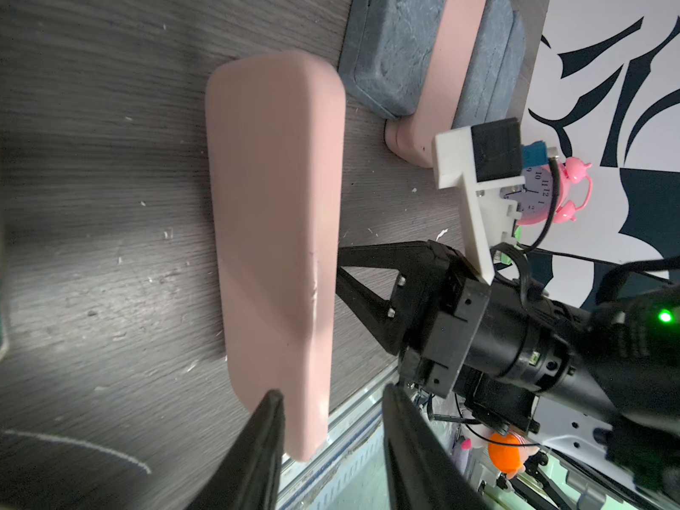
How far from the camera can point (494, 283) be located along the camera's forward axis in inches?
6.93

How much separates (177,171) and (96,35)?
2.06 inches

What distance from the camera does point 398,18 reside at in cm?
17.3

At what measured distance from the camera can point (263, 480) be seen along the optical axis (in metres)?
0.071

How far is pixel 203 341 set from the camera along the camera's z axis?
0.167 m

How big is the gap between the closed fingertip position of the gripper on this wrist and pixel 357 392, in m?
0.253

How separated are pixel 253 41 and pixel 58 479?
0.218 meters

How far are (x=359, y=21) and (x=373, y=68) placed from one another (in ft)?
0.110

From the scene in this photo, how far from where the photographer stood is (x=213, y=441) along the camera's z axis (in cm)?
19.3

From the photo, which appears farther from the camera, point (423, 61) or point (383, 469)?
point (383, 469)

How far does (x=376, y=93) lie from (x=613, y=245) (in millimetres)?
610

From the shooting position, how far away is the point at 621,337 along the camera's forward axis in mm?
132

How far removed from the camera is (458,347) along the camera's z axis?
15.0cm

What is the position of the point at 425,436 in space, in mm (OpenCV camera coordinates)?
(22, 44, 76)

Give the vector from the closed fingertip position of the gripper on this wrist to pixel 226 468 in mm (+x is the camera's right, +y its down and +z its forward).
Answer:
(-23, -2, -31)

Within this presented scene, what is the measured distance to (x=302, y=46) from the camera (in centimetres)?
16.5

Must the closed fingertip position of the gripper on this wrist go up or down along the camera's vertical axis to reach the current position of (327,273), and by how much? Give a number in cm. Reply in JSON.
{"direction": "up", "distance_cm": 4.1}

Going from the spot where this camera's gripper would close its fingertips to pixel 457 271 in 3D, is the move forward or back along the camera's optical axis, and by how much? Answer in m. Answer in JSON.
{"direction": "forward", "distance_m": 0.068}

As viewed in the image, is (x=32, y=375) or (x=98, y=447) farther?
(x=98, y=447)

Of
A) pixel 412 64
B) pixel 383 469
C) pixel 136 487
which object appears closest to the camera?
pixel 136 487

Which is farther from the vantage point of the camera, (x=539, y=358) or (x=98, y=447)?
(x=539, y=358)

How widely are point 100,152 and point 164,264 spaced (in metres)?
0.053

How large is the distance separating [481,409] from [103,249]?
446mm

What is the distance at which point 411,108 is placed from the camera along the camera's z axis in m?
0.212

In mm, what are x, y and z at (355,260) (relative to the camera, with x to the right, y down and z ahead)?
(10, 3, 188)

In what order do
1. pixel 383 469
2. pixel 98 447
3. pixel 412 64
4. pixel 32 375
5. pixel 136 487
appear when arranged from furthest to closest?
pixel 383 469
pixel 412 64
pixel 136 487
pixel 98 447
pixel 32 375

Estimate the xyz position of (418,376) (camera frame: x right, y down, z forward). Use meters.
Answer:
(0.043, 0.063, 0.163)
